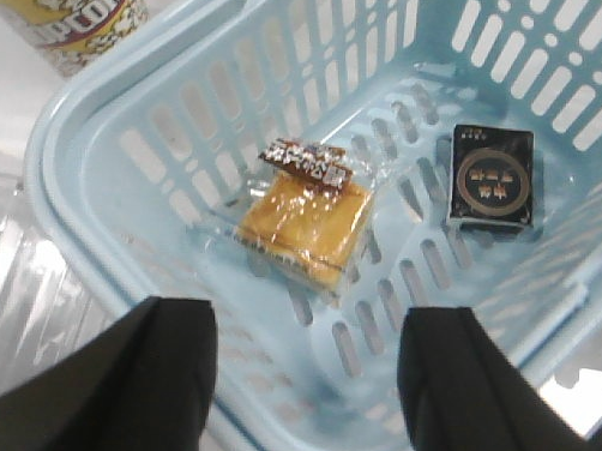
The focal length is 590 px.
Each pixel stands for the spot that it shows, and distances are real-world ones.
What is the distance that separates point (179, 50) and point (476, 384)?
9.38 inches

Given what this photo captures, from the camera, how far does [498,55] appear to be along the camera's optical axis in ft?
1.35

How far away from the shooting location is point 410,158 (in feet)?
1.43

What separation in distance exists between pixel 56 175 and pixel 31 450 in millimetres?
200

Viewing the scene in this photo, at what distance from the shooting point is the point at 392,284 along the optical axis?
0.41 meters

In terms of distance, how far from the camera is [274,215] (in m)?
0.38

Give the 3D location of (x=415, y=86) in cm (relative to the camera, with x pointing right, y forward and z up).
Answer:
(9.0, 46.0, 10.9)

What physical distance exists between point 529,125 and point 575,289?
0.765 feet

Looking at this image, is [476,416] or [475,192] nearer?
[476,416]

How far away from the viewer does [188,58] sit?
287 mm

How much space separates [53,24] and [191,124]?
0.480 feet

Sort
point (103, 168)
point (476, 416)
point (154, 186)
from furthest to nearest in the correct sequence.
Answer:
point (154, 186), point (103, 168), point (476, 416)

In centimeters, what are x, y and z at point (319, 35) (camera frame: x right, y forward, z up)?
(1.1, 35.8, 11.7)

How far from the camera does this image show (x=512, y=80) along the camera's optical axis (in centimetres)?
41.7

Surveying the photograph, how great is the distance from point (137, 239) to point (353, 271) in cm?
16.0

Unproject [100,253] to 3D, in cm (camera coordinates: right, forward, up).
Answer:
(-7.9, 23.6, -1.1)

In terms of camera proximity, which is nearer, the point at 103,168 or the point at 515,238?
the point at 103,168

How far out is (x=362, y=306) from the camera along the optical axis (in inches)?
15.81

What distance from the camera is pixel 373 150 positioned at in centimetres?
44.4

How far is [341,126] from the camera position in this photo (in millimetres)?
453

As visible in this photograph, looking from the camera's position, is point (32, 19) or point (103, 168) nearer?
point (103, 168)

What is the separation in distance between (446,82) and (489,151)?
0.08m

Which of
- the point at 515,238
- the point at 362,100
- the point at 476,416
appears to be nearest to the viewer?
the point at 476,416
